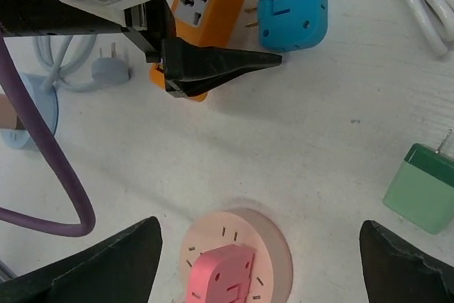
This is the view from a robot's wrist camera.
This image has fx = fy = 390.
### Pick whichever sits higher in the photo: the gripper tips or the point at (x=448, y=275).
the gripper tips

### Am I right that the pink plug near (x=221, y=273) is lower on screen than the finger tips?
yes

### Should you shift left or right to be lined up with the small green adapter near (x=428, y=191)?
right

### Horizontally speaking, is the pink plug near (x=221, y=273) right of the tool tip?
no

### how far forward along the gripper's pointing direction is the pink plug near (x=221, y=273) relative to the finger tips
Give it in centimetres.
4.0 cm

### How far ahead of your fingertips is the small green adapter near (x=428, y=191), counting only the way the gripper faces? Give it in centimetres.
6.6 cm

